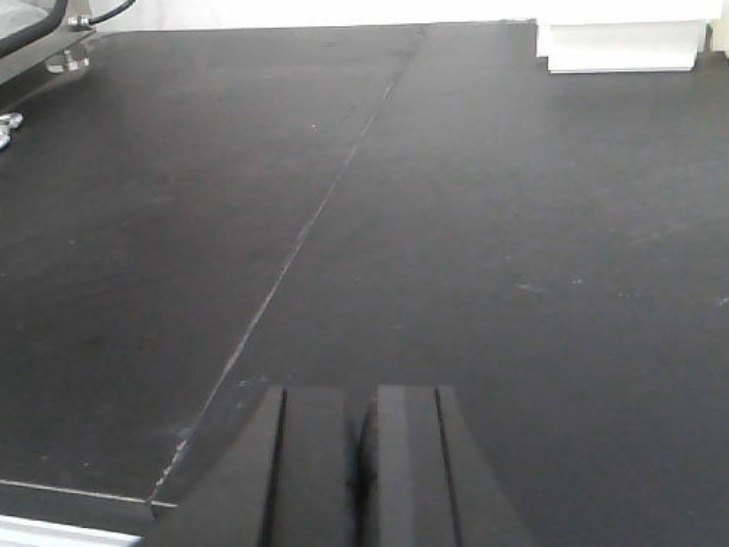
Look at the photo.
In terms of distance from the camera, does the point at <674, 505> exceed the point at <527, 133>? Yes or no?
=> no
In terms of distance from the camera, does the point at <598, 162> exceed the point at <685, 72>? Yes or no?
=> no
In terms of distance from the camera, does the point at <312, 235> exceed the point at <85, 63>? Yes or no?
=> no
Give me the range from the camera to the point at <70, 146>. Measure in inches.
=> 26.4 inches
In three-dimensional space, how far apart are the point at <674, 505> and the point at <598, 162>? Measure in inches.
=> 12.0 inches
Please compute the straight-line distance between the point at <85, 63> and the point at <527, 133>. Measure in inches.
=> 24.3 inches
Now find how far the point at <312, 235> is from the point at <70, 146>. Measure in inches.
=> 12.6 inches
